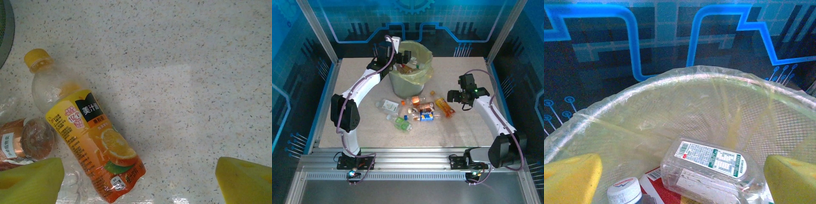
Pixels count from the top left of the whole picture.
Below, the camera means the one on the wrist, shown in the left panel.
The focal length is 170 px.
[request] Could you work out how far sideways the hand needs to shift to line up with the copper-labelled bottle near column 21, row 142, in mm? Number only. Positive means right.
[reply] -127
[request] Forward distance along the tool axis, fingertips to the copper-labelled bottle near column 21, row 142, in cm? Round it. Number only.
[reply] 7
